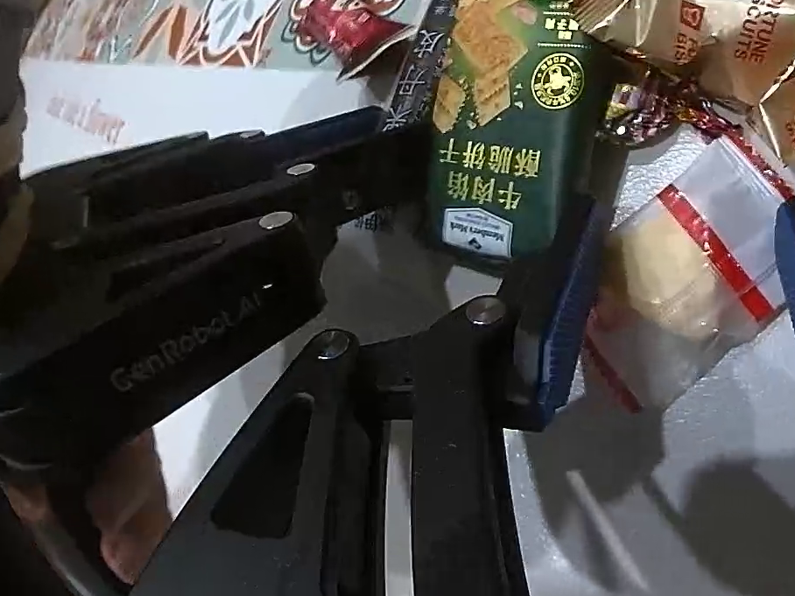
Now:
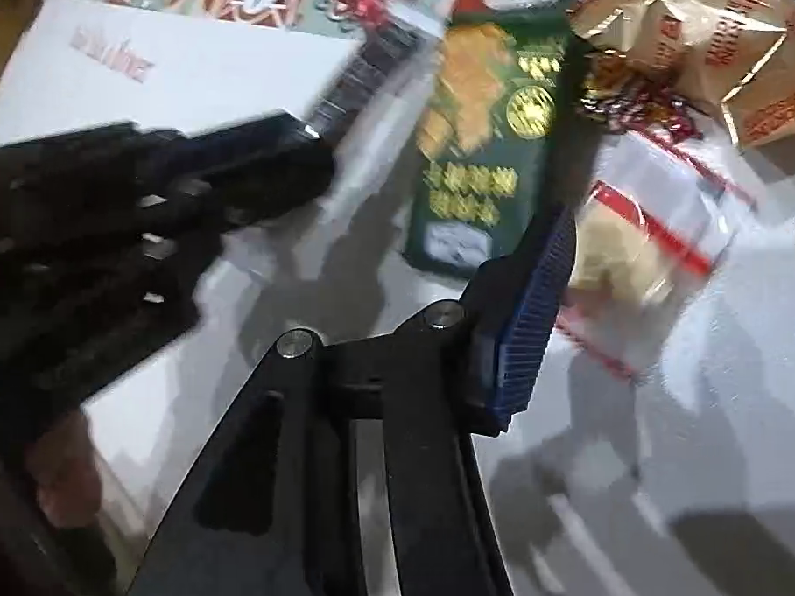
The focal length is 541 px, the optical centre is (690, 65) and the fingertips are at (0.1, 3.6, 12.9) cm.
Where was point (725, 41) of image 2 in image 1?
[758, 30]
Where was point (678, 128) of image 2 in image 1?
[710, 126]
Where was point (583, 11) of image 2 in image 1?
[586, 2]
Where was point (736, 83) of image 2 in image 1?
[775, 79]
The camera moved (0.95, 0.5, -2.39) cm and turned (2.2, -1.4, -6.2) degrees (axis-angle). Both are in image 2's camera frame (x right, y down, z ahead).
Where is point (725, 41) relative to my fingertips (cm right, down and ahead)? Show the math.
Same point in image 1: (758, 30)
Lens distortion: small
With the camera's turn undone = (758, 30) rotated by (-2.2, 1.4, 6.2) degrees = (774, 59)
Disparity in x = 774 − 725 = 49 px
Pixels from centre = 774 − 690 = 84 px
Depth = (focal length × move right − pixels from centre × move ahead) / disparity = (541 × 0.95 − 84 × (-2.39)) / 49 = (513.95 − (-200.76)) / 49 = 714.71 / 49 = 14.6 cm
Right of the camera = (x − centre x) × depth / focal length = (725 − 690) × 14.6 / 541 = 0.9 cm
Down from the camera = (y − centre y) × depth / focal length = (41 − 65) × 14.6 / 541 = -0.6 cm
From the fingertips = (right, down, depth) − fingertips = (0.9, -0.6, 14.6) − (0.1, 3.6, 12.9) = (0.8, -4.2, 1.7) cm
If I closed now, would that point be between the fingertips? no
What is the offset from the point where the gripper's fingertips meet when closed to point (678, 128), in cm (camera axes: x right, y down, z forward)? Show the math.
Same point in image 1: (710, 126)
Lens distortion: small
With the camera's turn undone = (710, 126) rotated by (-2.2, 1.4, 6.2) degrees = (715, 150)
Disparity in x = 715 − 678 = 37 px
Pixels from centre = 715 − 690 = 25 px
Depth = (focal length × move right − pixels from centre × move ahead) / disparity = (541 × 0.95 − 25 × (-2.39)) / 37 = (513.95 − (-59.75)) / 37 = 573.7 / 37 = 15.5 cm
Right of the camera = (x − centre x) × depth / focal length = (678 − 690) × 15.5 / 541 = -0.3 cm
Down from the camera = (y − centre y) × depth / focal length = (128 − 65) × 15.5 / 541 = 1.8 cm
From the fingertips = (right, down, depth) − fingertips = (-0.3, 1.8, 15.5) − (0.1, 3.6, 12.9) = (-0.4, -1.8, 2.6) cm
If I closed now, would that point be between the fingertips? no
